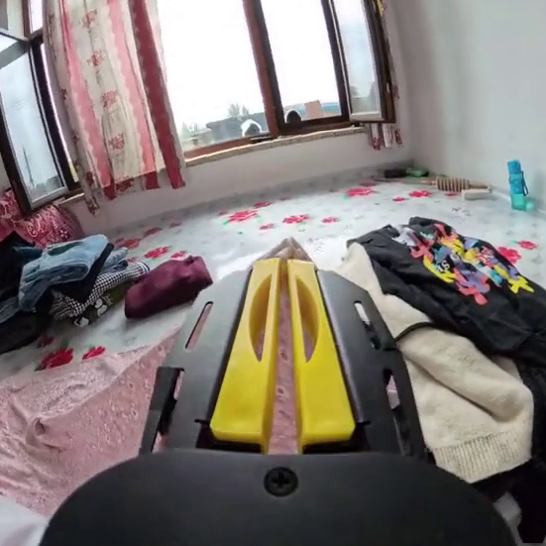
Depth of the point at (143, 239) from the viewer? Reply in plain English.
The range from the camera to the point at (143, 239) is 1630 mm.
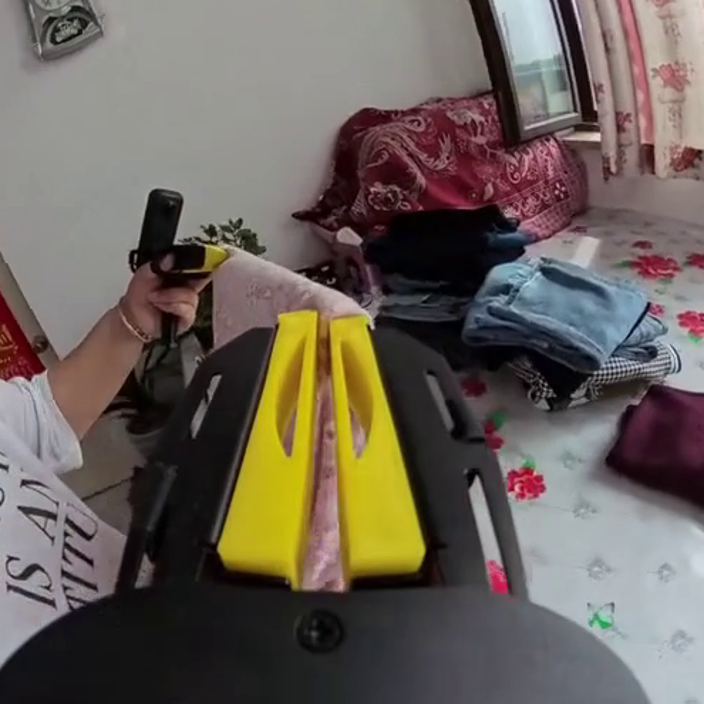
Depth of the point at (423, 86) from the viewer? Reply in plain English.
The range from the camera to the point at (423, 86) is 1701 mm.
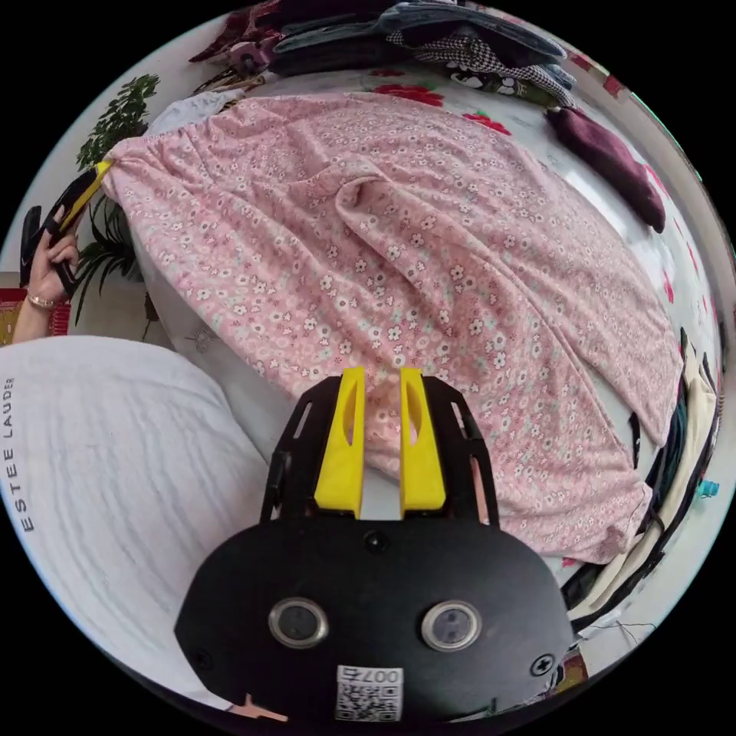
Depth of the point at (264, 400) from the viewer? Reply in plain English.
The range from the camera to the point at (264, 400) is 229 mm.
